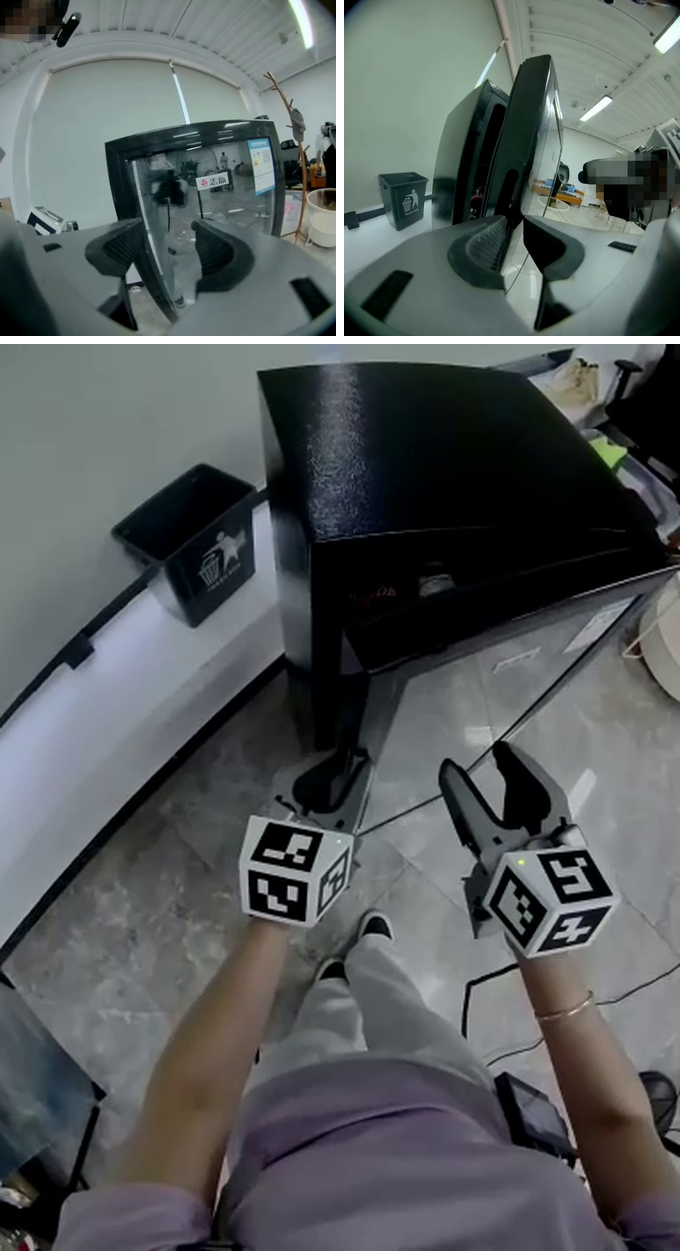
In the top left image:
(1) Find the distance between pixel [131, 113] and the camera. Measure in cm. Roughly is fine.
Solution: Roughly 87 centimeters
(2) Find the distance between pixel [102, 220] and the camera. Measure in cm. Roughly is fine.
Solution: Roughly 72 centimeters
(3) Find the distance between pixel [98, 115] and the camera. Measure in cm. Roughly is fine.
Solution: Roughly 76 centimeters
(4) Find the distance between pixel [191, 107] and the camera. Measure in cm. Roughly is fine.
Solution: Roughly 111 centimeters
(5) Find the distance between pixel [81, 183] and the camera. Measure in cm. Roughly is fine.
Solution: Roughly 68 centimeters
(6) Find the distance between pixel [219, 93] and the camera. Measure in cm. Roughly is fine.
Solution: Roughly 135 centimeters
